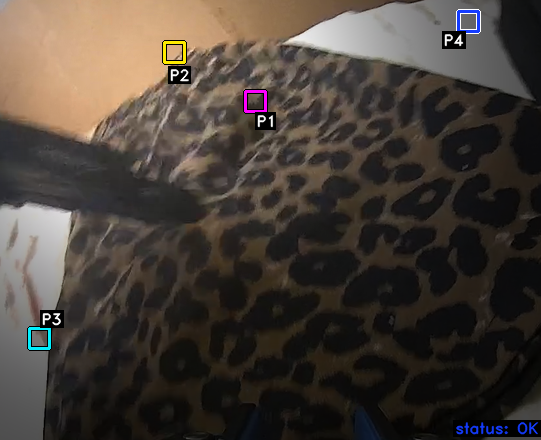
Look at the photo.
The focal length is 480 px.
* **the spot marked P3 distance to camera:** 33.0 cm
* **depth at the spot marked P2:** 51.2 cm
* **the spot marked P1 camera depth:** 34.3 cm
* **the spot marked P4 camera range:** 29.9 cm
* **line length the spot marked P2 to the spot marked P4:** 32.5 cm
